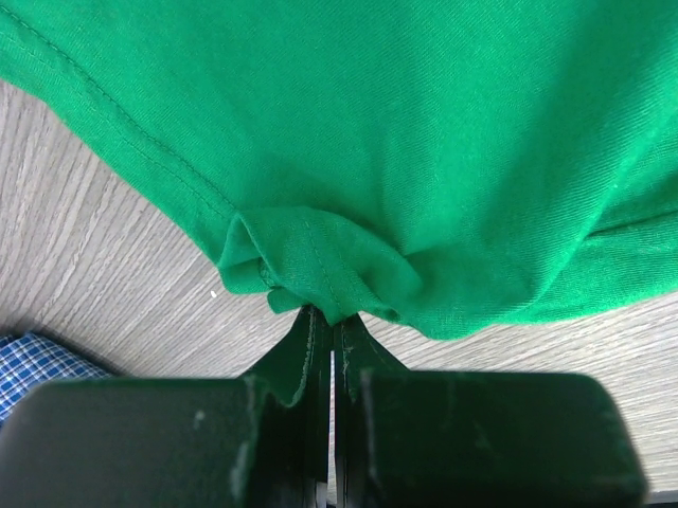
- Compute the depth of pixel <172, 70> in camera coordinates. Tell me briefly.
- The estimated depth of pixel <172, 70> from the camera is 11.0 cm.
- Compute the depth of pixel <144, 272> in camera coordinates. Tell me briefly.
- The estimated depth of pixel <144, 272> from the camera is 17.3 cm.
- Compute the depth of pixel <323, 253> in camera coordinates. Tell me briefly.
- The estimated depth of pixel <323, 253> from the camera is 13.4 cm.
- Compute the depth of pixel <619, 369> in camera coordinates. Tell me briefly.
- The estimated depth of pixel <619, 369> from the camera is 14.9 cm.
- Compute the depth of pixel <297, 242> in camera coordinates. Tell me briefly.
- The estimated depth of pixel <297, 242> from the camera is 13.2 cm.
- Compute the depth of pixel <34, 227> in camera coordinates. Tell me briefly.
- The estimated depth of pixel <34, 227> from the camera is 16.9 cm.
